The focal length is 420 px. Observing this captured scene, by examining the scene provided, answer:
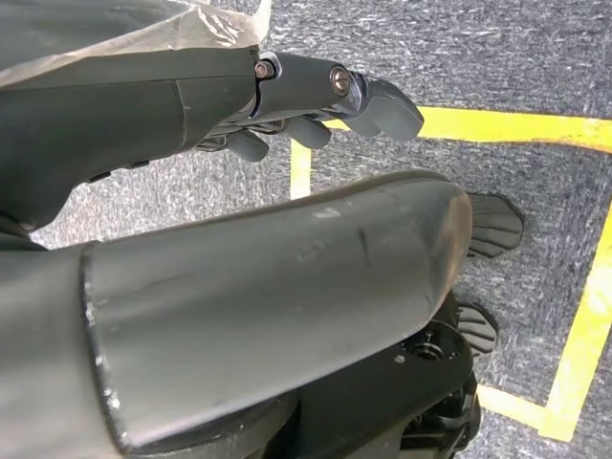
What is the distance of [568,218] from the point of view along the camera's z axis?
1.716 ft

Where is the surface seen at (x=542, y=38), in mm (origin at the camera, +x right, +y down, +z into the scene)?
(281, -227, 488)

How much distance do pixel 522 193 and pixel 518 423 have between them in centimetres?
37.0

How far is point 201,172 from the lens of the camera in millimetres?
880

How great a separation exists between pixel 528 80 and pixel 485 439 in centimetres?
56.7

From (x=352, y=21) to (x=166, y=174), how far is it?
1.774 feet

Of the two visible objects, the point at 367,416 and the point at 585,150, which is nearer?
the point at 367,416

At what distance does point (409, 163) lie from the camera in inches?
24.59

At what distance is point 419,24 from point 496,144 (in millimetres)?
192

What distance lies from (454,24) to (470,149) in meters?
0.163

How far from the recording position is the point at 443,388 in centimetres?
22.2

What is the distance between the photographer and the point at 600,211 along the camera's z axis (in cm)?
50.1

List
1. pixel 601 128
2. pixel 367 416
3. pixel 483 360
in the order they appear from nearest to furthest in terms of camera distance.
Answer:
1. pixel 367 416
2. pixel 601 128
3. pixel 483 360

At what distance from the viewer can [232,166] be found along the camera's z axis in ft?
2.711

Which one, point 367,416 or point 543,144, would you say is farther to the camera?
point 543,144

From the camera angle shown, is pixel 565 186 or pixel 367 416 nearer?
pixel 367 416

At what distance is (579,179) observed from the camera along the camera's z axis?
0.504 metres

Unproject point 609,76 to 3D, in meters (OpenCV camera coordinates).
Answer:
(0.343, -0.172, 0.462)

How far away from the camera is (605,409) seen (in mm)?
567

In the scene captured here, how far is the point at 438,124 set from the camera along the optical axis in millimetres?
586

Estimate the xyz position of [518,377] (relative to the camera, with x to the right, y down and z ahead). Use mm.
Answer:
(323, 224, 621)

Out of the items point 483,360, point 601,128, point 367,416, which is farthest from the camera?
point 483,360

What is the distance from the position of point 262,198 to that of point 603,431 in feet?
2.153
